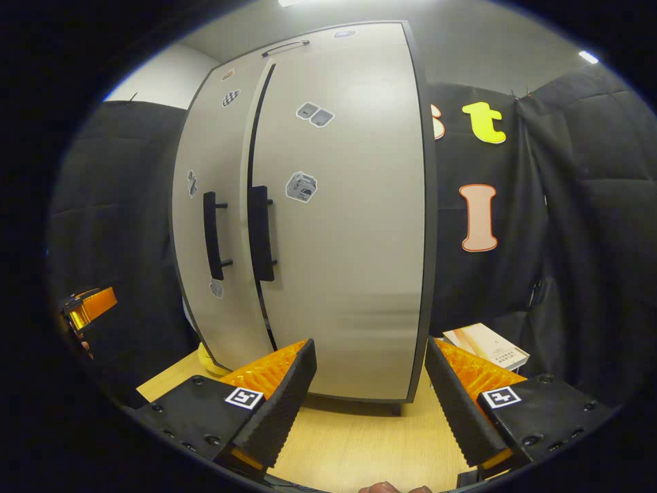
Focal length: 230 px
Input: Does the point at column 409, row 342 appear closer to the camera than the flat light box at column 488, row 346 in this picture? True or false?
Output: True.
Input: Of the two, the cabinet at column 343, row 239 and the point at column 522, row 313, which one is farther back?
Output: point at column 522, row 313
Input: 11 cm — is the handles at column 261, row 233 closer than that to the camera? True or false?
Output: False.
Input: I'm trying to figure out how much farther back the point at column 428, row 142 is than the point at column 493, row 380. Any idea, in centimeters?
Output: 16.8
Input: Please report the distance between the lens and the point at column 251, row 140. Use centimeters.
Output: 27.0
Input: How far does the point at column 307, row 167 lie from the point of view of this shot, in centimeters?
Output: 26.2
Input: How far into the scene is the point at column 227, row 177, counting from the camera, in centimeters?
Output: 29.1
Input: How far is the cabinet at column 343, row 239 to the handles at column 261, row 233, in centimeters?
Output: 10.4
